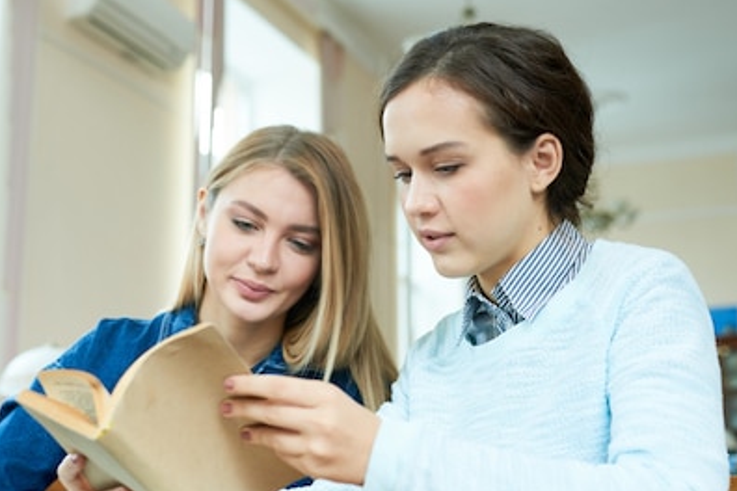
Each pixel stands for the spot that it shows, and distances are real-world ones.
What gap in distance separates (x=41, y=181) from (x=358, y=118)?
9.83 ft

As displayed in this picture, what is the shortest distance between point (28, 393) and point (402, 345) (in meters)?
6.14

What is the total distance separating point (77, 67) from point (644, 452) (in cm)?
317

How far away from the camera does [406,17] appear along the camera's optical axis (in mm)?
6086

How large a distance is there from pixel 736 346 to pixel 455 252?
22.6 ft

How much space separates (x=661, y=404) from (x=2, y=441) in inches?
40.1

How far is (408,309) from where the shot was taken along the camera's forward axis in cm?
686

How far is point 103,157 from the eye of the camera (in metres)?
3.76

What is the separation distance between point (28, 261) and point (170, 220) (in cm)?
90

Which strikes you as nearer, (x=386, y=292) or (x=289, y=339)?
(x=289, y=339)

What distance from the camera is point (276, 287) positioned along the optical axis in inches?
59.8

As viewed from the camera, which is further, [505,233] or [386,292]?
[386,292]

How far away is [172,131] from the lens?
422cm

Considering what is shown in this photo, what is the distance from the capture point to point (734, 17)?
6157 millimetres

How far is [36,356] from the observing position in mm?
2732

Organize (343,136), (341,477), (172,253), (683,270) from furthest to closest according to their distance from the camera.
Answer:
1. (343,136)
2. (172,253)
3. (683,270)
4. (341,477)

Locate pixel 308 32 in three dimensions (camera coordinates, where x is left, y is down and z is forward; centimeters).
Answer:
(34, -117, 561)

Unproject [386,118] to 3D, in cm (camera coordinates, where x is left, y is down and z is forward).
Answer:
(-2, -15, 123)

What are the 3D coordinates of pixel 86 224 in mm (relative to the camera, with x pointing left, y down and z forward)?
(1030, -79, 3646)

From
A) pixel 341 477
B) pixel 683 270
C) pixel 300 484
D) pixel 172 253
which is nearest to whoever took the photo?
pixel 341 477

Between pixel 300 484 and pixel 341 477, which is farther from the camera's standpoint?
pixel 300 484

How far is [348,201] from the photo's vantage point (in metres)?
1.56

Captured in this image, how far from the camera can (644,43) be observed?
6453 millimetres
